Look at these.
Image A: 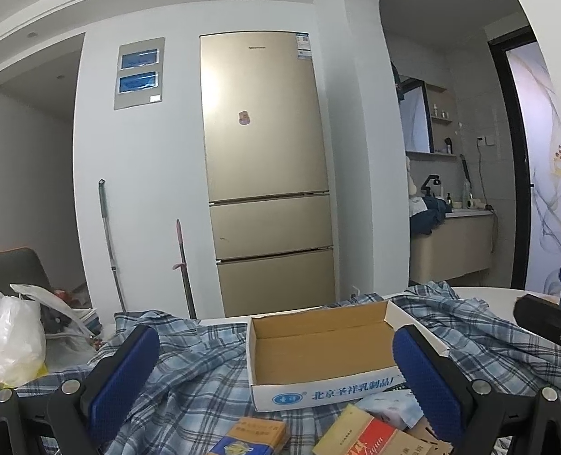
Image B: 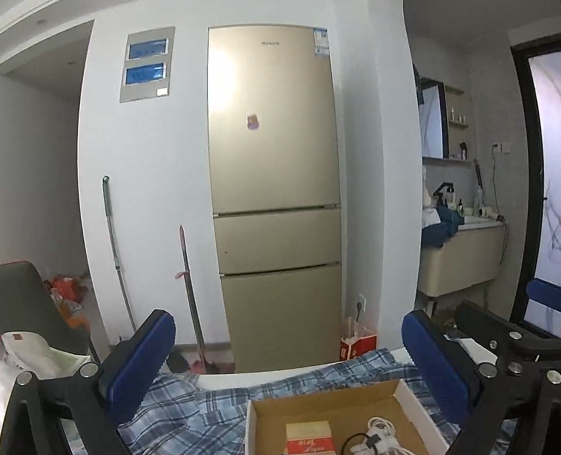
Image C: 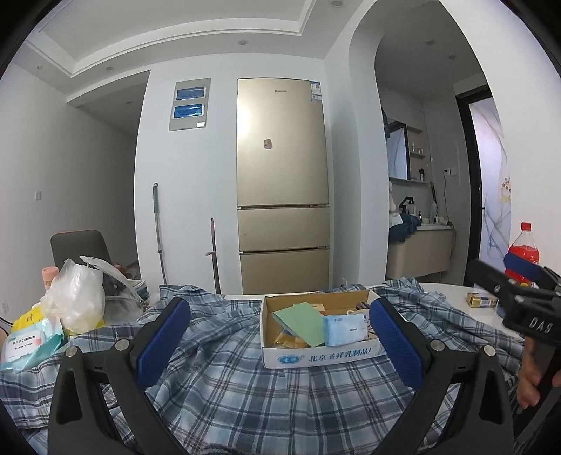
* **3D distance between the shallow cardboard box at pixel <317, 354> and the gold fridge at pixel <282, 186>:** 101.4 centimetres
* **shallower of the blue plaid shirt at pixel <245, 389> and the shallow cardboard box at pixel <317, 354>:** the blue plaid shirt
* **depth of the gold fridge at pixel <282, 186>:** 117.4 centimetres
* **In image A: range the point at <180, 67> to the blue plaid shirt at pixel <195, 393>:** 182.7 centimetres
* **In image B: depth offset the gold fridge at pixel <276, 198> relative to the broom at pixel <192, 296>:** -19.3 centimetres
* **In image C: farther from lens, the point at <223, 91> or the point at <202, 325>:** the point at <223, 91>
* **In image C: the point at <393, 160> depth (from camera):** 190.7 centimetres
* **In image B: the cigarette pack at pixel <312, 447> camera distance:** 24.5 centimetres
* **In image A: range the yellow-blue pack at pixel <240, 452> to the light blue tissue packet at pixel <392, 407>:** 13.4 centimetres
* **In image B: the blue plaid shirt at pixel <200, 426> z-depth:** 32.1 centimetres
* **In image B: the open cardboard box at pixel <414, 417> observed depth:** 28.9 centimetres
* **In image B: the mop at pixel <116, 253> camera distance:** 147.1 centimetres
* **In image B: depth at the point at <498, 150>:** 153.4 centimetres
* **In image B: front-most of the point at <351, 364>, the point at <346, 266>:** the point at <351, 364>
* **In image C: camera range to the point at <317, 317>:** 32.4 centimetres
